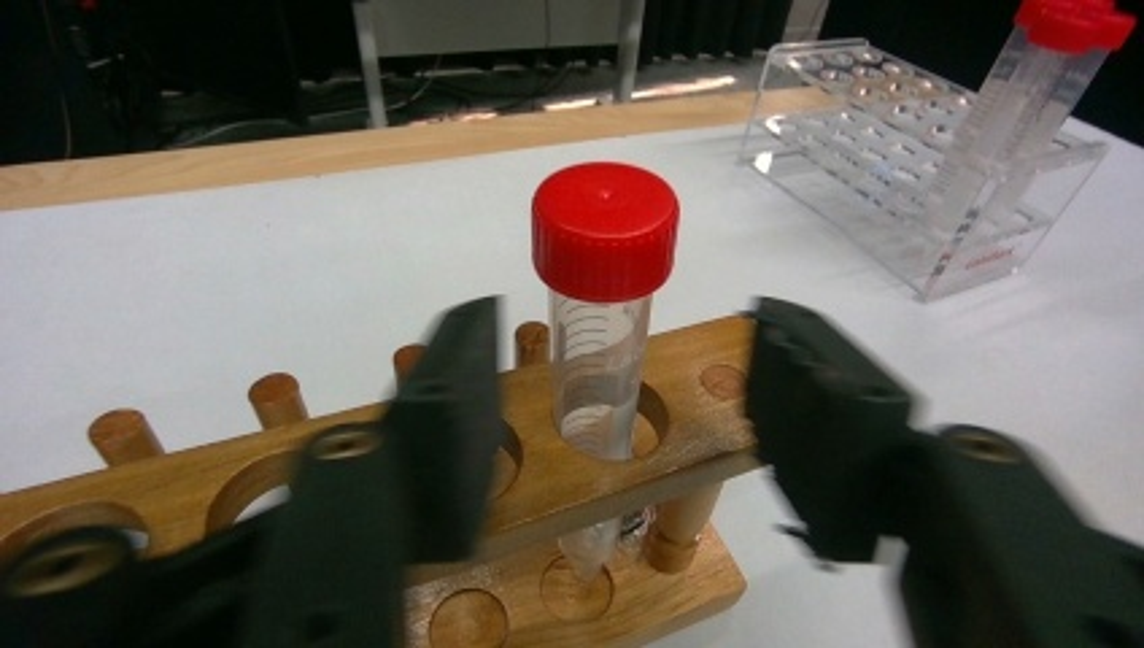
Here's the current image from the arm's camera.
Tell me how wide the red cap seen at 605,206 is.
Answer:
roughly 0.6 in
